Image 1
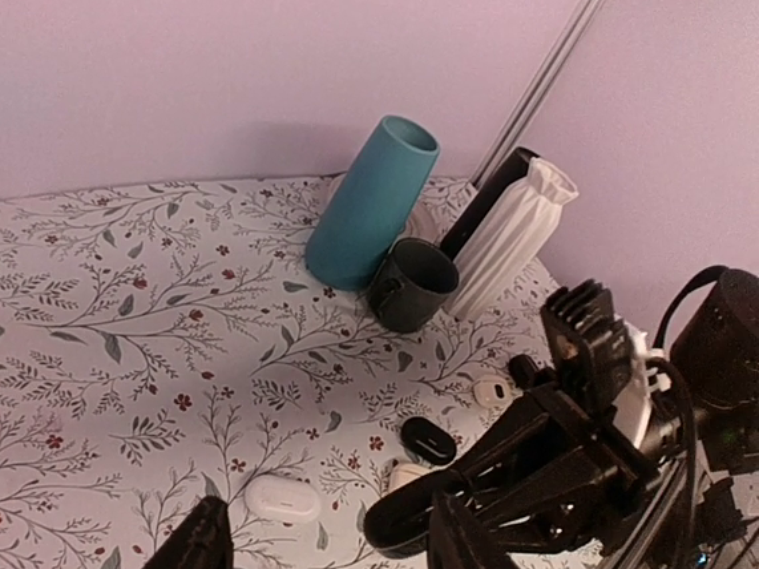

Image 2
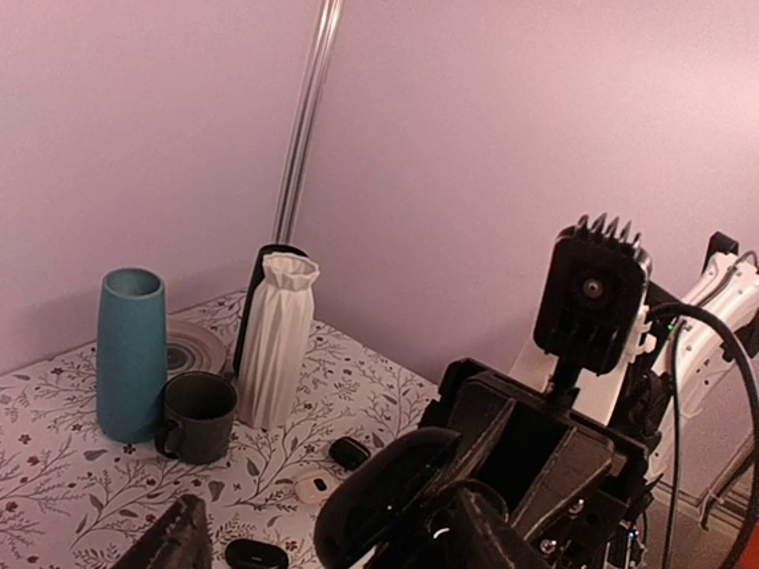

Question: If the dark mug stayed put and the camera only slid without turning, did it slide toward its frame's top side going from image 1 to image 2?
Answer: Yes

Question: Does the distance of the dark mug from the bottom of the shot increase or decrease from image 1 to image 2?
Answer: Decrease

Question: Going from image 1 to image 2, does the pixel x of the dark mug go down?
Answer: Yes

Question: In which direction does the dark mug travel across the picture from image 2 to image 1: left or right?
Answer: Right

